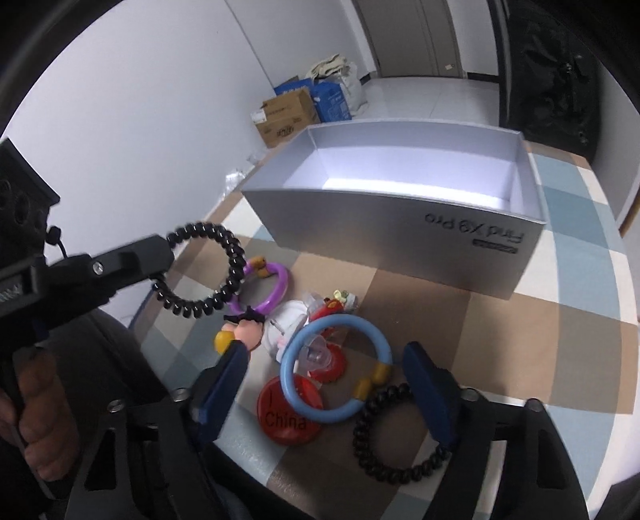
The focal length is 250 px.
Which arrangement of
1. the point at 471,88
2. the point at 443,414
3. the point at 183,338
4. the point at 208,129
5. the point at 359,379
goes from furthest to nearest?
the point at 471,88, the point at 208,129, the point at 183,338, the point at 359,379, the point at 443,414

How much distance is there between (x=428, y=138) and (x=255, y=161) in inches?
43.78

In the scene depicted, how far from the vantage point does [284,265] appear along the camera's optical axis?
7.32 inches

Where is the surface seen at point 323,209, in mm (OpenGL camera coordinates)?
(-2, 36, -126)

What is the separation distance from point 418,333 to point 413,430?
5.3 centimetres

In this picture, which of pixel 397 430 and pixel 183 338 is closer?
pixel 397 430

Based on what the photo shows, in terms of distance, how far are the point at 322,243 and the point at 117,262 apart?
0.398ft

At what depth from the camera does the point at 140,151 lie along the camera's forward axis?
0.632 metres

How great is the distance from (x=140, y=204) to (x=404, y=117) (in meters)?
1.381

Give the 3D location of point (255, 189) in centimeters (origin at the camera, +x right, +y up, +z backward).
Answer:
(-4.3, 5.3, -13.7)

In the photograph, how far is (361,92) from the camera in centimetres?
124.4

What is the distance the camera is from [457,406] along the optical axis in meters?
0.063

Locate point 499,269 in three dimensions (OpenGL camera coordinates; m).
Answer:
(0.083, 0.004, -0.097)

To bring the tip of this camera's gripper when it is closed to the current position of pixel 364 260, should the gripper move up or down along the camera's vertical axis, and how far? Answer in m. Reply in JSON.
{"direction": "up", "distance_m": 0.048}

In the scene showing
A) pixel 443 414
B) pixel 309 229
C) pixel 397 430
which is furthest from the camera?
pixel 309 229

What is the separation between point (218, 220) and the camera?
0.261 metres

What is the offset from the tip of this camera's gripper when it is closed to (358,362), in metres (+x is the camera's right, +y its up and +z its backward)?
(0.016, -0.010, 0.000)

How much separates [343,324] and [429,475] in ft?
0.307

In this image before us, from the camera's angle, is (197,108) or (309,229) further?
(197,108)

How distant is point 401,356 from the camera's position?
123mm

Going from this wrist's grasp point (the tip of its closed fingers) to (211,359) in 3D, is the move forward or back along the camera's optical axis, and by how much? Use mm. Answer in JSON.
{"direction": "forward", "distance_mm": 30}

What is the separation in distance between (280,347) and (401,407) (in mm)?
78

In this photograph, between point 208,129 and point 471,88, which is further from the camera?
point 471,88

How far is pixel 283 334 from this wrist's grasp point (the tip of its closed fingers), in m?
0.033

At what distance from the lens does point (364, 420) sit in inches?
4.24

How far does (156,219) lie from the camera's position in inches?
30.86

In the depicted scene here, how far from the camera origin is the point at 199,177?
2.908ft
